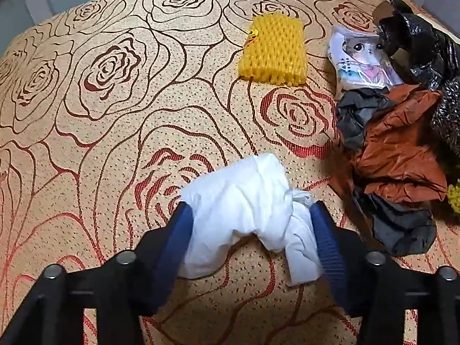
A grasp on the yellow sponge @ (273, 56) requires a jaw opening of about 47 mm.
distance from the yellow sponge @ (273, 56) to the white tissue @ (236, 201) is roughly 113 mm
